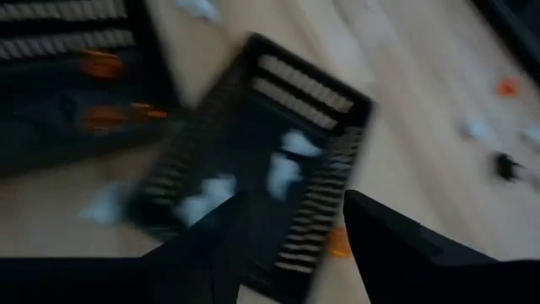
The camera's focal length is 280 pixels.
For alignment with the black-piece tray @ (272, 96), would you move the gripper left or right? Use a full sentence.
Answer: The black-piece tray @ (272, 96) lies to the gripper's left.
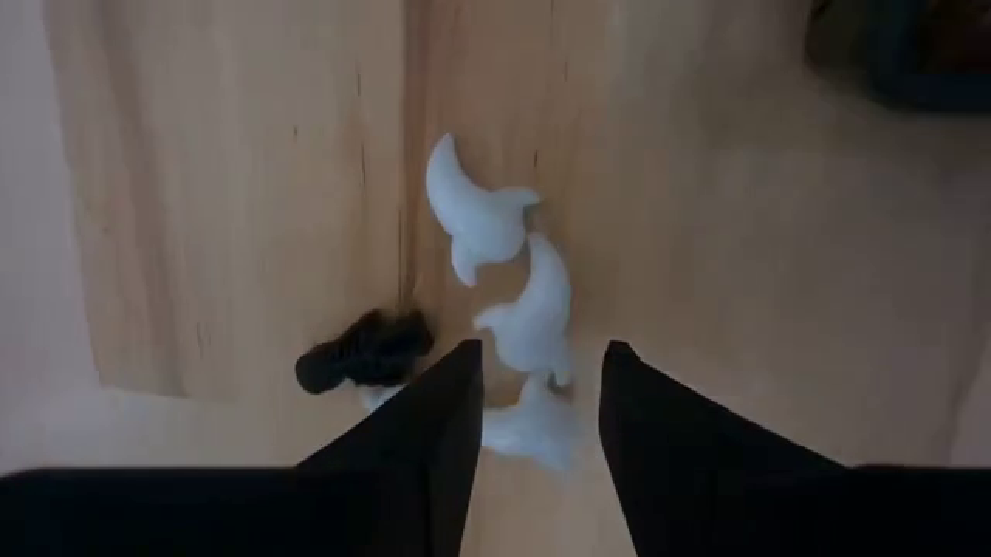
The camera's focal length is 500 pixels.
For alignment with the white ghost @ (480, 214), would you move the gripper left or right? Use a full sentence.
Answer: The white ghost @ (480, 214) lies to the gripper's left.
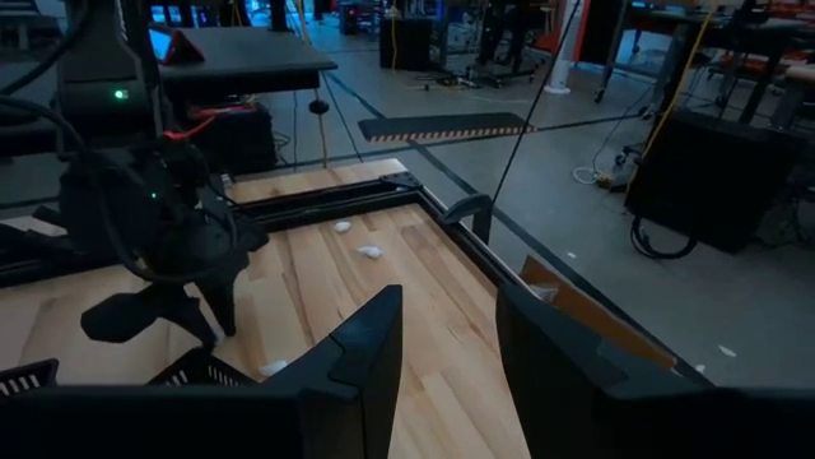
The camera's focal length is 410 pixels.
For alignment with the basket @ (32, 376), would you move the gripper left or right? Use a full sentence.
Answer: The basket @ (32, 376) lies to the gripper's left.
